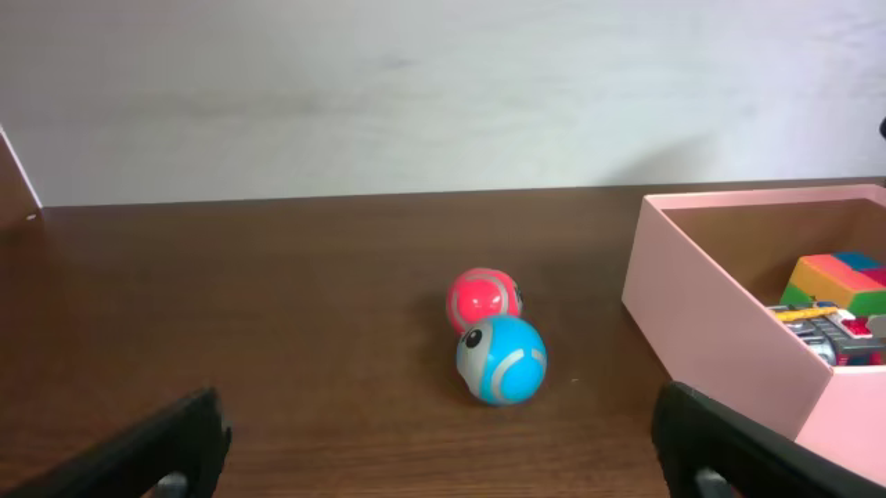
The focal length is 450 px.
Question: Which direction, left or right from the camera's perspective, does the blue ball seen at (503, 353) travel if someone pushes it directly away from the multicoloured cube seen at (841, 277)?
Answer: left

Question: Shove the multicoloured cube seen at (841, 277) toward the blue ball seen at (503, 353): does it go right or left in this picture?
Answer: left

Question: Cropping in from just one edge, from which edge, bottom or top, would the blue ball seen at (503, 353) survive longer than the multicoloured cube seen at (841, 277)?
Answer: top

